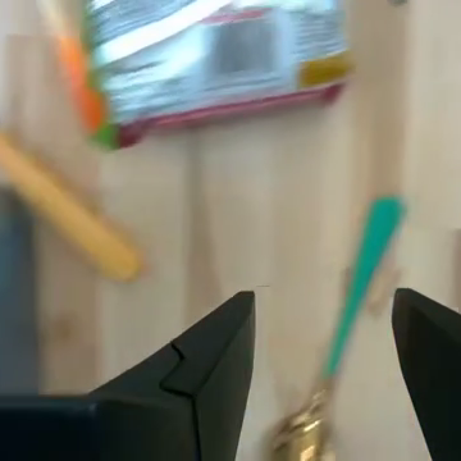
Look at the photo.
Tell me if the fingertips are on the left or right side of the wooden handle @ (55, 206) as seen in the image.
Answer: right
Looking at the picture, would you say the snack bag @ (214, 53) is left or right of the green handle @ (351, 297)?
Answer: left
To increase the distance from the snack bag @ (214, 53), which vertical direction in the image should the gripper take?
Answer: down
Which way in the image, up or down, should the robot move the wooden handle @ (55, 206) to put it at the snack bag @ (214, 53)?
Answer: up
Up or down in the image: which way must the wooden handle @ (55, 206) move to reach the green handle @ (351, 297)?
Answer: down
